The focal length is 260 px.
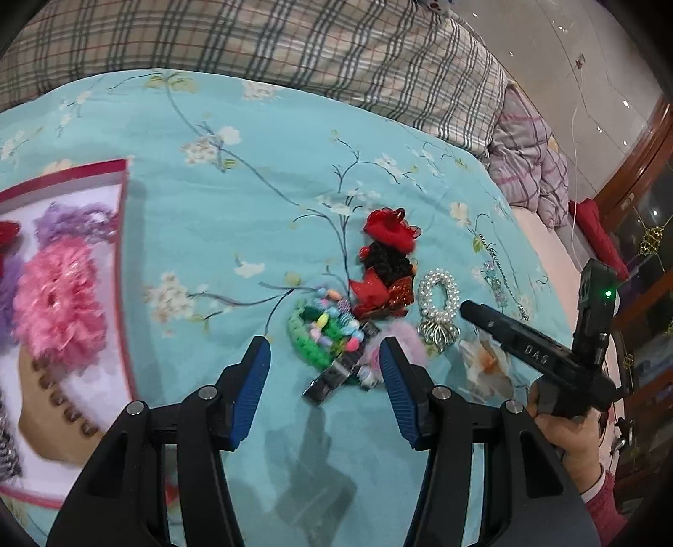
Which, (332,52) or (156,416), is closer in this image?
(156,416)

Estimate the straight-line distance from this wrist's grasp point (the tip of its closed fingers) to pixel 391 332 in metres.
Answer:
0.09

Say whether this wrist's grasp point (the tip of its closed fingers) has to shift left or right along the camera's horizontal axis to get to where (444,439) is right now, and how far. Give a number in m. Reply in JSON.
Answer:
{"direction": "right", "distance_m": 0.033}

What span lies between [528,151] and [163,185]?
93.0cm

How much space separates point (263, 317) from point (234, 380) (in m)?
0.13

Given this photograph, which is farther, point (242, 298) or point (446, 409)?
point (242, 298)

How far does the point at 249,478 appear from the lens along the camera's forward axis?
13.5 centimetres

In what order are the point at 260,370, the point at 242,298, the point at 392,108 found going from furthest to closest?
the point at 392,108, the point at 242,298, the point at 260,370

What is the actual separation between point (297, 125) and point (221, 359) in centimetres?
30.6

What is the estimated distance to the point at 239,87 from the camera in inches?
11.39

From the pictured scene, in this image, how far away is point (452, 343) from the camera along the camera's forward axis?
0.23 meters

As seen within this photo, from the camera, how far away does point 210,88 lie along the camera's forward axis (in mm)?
264

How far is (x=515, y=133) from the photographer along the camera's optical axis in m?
0.52

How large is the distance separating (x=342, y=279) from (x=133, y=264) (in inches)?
7.46

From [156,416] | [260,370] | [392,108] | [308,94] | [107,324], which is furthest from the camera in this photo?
[392,108]

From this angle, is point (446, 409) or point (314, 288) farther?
point (314, 288)

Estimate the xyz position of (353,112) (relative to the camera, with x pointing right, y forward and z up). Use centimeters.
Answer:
(5.1, 38.6, 28.3)

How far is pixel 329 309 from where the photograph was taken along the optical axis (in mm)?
213

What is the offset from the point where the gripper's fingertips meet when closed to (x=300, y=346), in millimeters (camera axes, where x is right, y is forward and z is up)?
(-18, 65, -20)

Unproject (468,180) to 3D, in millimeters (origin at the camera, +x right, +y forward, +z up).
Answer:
(296, 449, 196)

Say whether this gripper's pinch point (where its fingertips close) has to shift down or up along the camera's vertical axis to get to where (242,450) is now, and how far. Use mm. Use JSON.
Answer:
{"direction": "down", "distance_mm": 88}

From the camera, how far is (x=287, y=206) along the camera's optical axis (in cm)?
26.7

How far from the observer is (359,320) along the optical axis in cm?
21.2

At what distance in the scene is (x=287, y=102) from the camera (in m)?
0.33

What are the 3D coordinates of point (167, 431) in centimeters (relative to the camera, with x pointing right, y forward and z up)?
(-4.9, 6.0, -4.9)

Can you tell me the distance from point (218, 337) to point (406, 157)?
0.38 m

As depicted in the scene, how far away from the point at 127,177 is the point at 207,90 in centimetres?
17.2
